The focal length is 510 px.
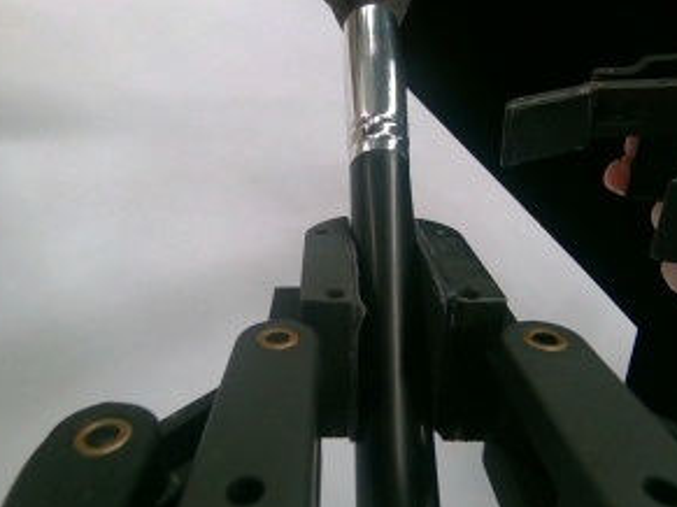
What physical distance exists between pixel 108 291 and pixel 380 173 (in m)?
0.115

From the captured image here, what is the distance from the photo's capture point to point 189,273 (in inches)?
7.45

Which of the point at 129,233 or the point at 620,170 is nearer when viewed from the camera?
the point at 129,233

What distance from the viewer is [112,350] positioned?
5.97 inches

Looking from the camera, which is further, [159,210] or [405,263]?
[159,210]

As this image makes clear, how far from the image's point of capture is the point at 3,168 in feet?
0.555

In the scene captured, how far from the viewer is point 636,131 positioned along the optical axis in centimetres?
20.1

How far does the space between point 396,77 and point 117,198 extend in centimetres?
13.2

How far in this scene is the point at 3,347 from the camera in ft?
0.436

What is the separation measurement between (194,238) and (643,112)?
7.20 inches

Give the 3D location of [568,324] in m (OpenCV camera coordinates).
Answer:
(0.167, 0.052, 0.369)

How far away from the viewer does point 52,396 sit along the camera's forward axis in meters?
0.133

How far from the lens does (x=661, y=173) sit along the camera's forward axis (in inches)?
8.34

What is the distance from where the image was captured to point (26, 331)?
139 mm

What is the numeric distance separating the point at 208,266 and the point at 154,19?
0.614ft

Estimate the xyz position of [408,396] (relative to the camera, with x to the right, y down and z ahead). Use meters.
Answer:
(0.011, 0.023, 0.081)

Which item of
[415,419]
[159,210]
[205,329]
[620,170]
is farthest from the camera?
[620,170]

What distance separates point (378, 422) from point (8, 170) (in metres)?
0.159

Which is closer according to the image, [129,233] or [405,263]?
[405,263]

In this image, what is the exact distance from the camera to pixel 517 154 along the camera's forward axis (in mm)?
196

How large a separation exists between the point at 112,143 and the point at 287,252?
8.8 cm

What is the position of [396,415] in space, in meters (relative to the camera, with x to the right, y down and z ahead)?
(0.009, 0.026, 0.080)

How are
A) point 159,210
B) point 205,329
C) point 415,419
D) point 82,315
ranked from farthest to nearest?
1. point 159,210
2. point 205,329
3. point 82,315
4. point 415,419
